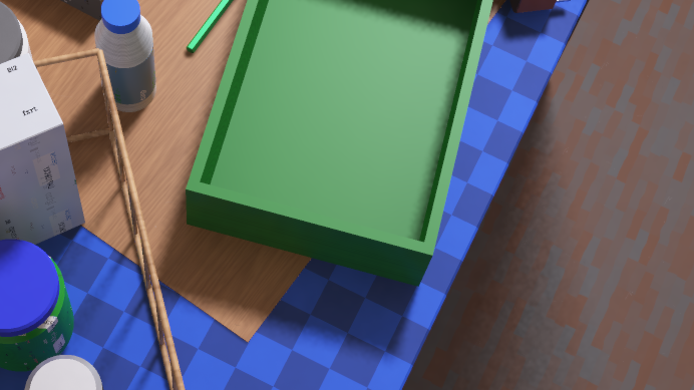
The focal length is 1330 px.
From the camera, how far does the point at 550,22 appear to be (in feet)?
4.010

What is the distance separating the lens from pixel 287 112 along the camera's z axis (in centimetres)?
115.6

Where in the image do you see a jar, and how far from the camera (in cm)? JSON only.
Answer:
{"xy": [15, 304], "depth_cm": 96.4}

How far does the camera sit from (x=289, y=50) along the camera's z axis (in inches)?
46.44

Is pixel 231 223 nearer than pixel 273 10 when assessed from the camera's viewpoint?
Yes

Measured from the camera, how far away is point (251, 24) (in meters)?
1.109

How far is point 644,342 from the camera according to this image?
1.966 metres

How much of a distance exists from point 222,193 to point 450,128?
19.8cm

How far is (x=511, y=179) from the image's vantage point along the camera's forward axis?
2048 mm

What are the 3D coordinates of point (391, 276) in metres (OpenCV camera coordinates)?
(0.037, 0.067, 1.102)

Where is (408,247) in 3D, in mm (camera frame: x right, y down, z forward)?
(48, 41, 1040)

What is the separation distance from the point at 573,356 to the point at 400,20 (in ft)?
2.910

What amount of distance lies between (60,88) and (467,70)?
1.149 ft

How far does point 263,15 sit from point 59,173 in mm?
276

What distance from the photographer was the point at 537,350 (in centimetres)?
194.5

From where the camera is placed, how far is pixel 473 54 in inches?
43.83
